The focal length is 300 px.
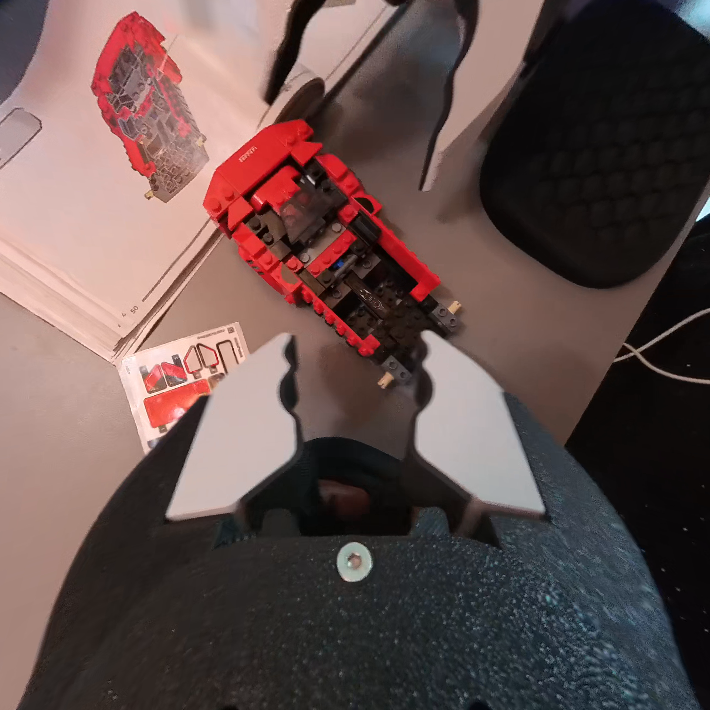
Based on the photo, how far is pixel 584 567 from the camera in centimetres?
5.2

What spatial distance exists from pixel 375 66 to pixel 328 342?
17.4 centimetres

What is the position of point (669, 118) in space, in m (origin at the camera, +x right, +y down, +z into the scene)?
(0.190, -0.143, 0.180)

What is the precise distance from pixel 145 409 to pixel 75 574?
0.12 m

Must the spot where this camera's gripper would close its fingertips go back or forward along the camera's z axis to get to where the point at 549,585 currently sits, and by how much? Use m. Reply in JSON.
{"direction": "back", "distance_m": 0.098}

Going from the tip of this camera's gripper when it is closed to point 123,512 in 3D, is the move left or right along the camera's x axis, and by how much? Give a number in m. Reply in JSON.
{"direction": "left", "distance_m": 0.047}

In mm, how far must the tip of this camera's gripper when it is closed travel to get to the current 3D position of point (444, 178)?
121

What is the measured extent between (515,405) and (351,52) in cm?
22.5

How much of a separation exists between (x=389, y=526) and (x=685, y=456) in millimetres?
170

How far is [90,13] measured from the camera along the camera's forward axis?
0.15 meters

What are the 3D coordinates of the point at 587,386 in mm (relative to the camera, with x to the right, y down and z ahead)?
(144, 20, 184)

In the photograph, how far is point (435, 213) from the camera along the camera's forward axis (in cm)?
18.1

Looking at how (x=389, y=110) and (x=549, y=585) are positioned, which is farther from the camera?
(x=389, y=110)

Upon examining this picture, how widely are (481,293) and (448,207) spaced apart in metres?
0.06

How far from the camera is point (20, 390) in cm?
15.1

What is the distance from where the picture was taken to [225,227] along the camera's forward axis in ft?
0.48

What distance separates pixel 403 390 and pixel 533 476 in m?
0.11

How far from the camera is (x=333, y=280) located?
0.508 ft

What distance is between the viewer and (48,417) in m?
0.15

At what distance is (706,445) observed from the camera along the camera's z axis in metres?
0.16

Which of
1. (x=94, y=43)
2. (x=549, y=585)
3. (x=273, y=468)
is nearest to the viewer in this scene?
(x=549, y=585)

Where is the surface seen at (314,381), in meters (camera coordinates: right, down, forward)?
(-0.023, 0.015, 0.167)

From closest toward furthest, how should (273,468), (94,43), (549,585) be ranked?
(549,585), (273,468), (94,43)

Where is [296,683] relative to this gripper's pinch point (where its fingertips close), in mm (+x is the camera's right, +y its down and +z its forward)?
(-7, 51, -106)

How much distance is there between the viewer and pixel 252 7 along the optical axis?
0.562 ft

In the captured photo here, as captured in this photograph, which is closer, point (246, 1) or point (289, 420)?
point (289, 420)

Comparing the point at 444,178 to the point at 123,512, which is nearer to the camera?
the point at 123,512
